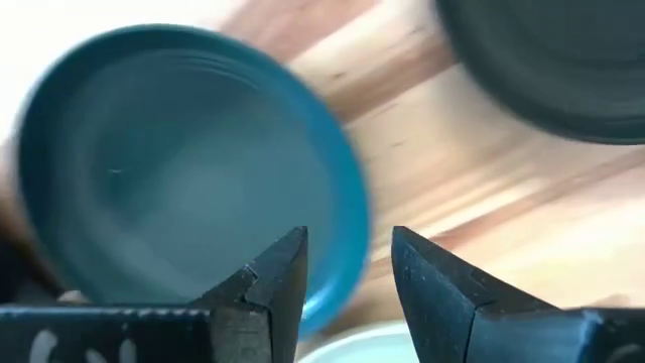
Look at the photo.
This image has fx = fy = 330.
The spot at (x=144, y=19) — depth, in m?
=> 0.170 meters
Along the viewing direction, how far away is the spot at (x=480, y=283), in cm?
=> 6.7 centimeters
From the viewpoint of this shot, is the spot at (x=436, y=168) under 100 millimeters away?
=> Nope
